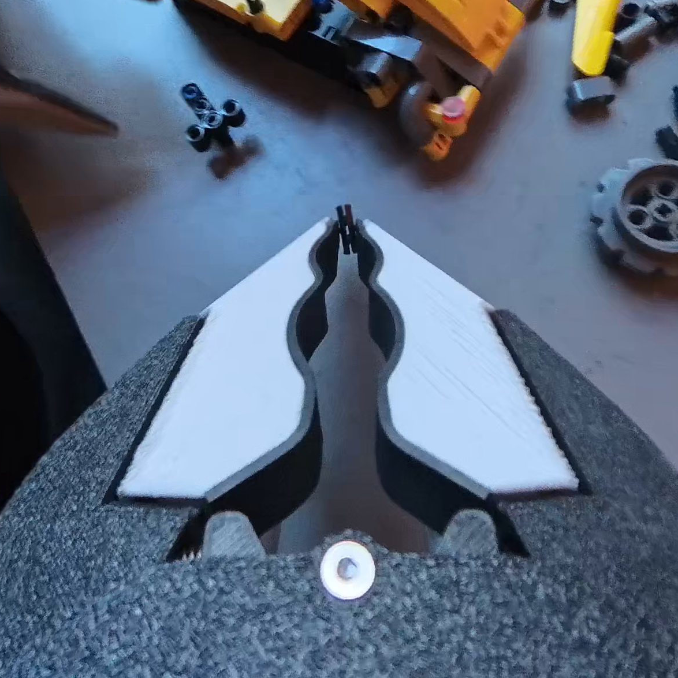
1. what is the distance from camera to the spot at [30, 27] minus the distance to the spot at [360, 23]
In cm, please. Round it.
6 centimeters
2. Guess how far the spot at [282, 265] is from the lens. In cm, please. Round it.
11 centimeters
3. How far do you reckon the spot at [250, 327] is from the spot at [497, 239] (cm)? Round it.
10 centimeters
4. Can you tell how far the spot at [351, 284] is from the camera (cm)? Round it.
16 centimeters
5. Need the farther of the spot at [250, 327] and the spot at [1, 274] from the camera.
The spot at [1, 274]
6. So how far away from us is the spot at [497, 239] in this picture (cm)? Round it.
15 centimeters
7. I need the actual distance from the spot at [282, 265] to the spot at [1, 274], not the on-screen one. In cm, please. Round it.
25 centimeters
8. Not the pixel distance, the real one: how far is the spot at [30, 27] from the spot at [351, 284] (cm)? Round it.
20 centimeters
